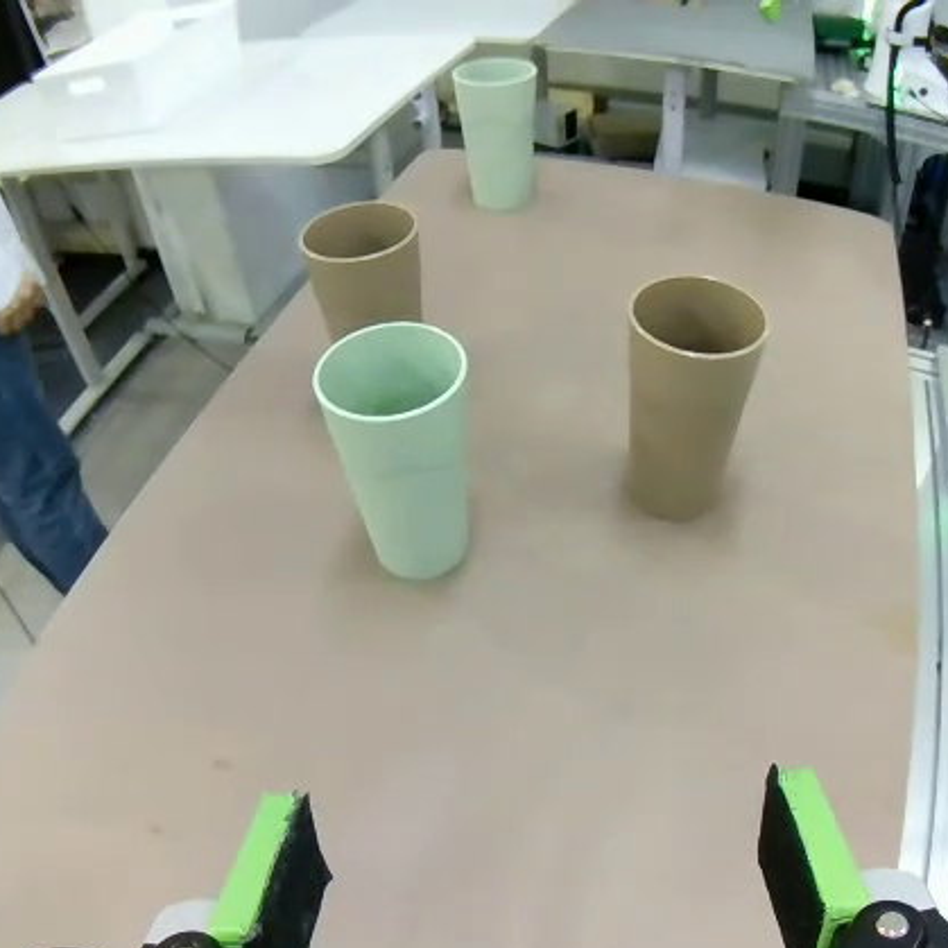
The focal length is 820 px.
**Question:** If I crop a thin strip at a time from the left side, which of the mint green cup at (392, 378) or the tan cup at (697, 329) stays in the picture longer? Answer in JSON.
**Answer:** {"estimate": "the tan cup"}

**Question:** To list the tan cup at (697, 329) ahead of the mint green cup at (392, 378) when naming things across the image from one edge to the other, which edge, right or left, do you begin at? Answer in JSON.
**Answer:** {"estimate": "right"}

